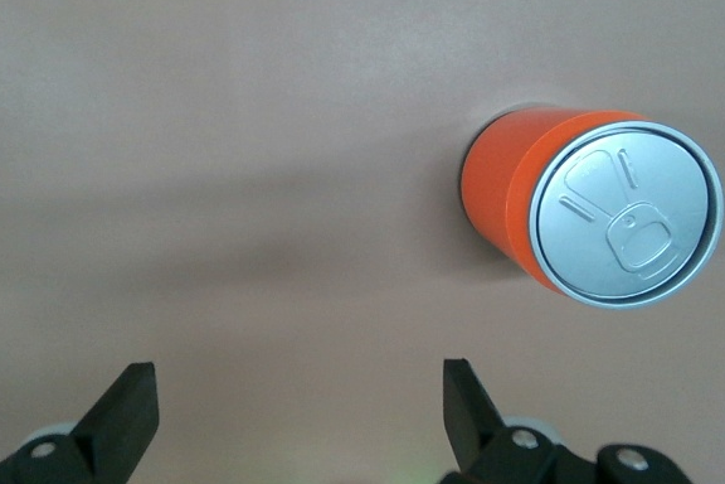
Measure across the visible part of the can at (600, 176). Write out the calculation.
Physical size ≈ 16.3 cm
Edges: (555, 291), (626, 113)
Size in pixels = √((626 − 555)² + (291 − 113)²) = 192 px
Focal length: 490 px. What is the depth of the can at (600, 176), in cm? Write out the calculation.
Depth = focal length × physical size / size in pixels = 490 × 16.3 / 192 = 41.6 cm
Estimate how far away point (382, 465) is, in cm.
69.0
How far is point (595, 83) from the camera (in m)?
0.58
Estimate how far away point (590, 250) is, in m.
0.42
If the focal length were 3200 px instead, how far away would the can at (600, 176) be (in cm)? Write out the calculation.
Depth = focal length × physical size / size in pixels = 3200 × 16.3 / 192 = 271.7 cm
